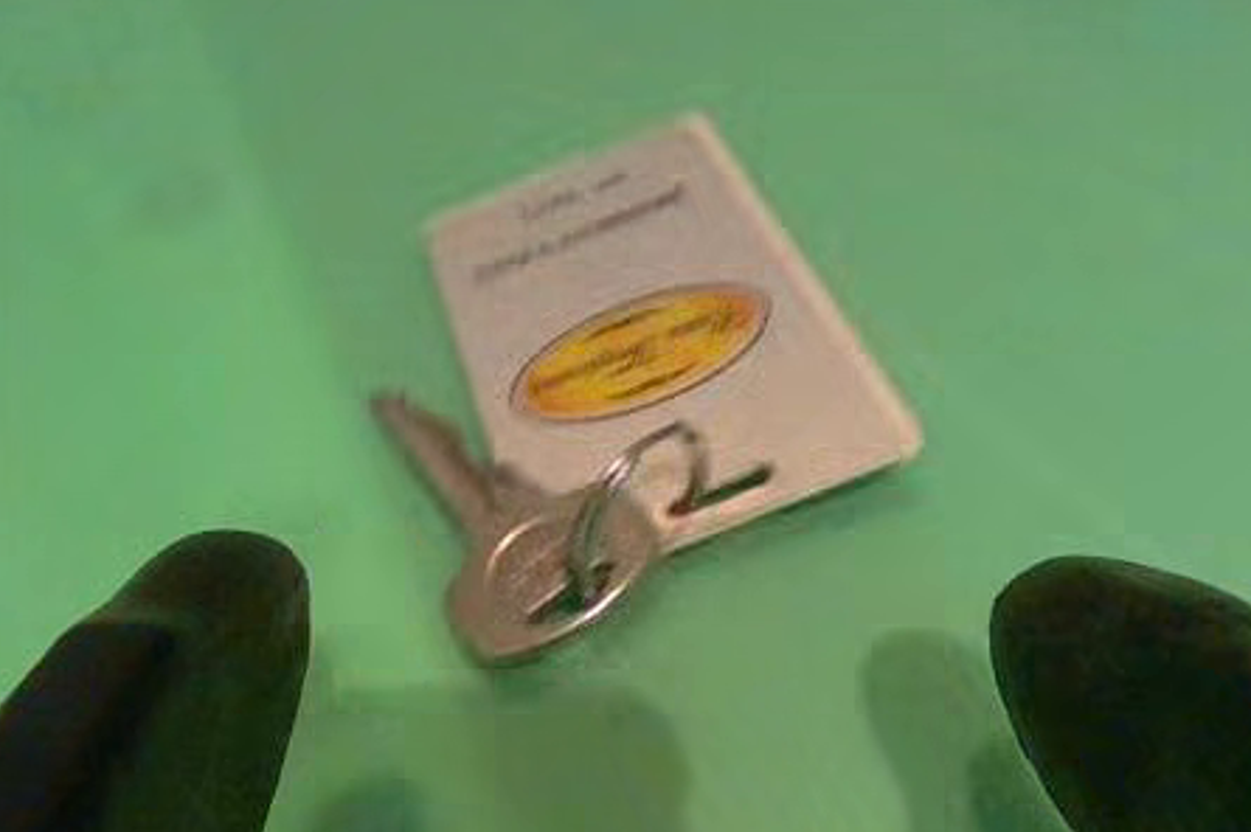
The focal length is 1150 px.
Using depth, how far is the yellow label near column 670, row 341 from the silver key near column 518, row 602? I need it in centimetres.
Straight line: 5.0 centimetres.

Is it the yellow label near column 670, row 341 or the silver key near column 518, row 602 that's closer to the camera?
It's the silver key.

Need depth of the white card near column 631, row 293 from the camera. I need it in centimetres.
That's 18.0 centimetres.

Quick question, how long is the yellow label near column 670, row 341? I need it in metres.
Best guess, 0.040 metres.

